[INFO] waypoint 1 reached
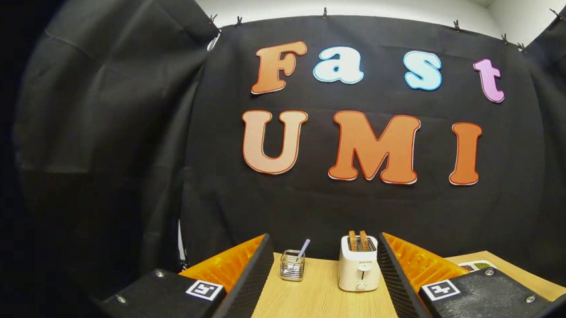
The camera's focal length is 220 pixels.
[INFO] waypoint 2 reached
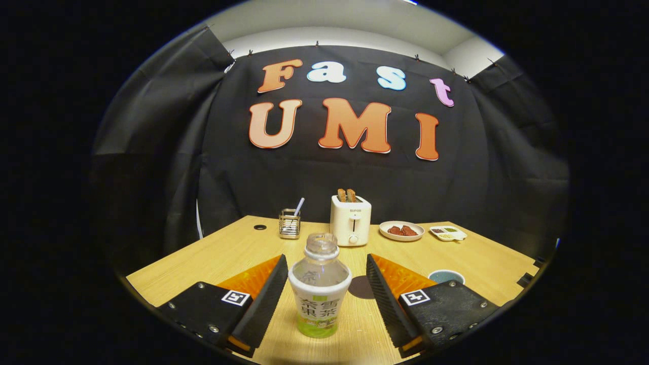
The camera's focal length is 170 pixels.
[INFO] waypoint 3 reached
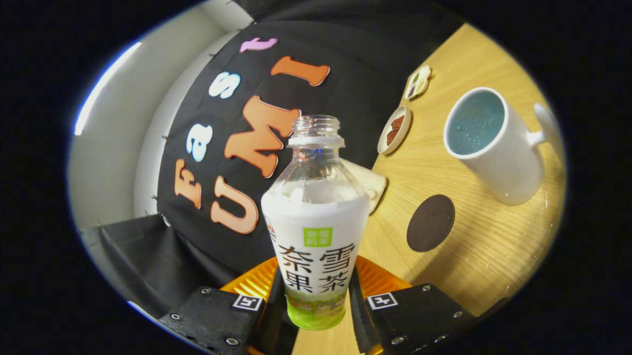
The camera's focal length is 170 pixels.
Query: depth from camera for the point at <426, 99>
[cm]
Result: 37.9 centimeters
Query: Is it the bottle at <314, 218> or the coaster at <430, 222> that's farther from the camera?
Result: The coaster
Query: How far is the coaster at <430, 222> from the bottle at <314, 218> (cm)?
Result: 20.1 centimeters
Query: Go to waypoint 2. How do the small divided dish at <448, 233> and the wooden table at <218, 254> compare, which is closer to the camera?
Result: The wooden table
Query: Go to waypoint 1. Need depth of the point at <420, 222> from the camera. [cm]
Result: 68.0 centimeters
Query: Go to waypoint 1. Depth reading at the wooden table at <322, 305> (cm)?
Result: 42.1 centimeters
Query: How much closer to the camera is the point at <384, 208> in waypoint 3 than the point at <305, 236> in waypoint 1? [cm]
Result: 45.1 centimeters
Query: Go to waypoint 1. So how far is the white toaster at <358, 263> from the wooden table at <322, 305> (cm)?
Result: 16.3 centimeters
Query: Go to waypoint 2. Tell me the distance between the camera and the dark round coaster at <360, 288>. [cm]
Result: 27.8 centimeters
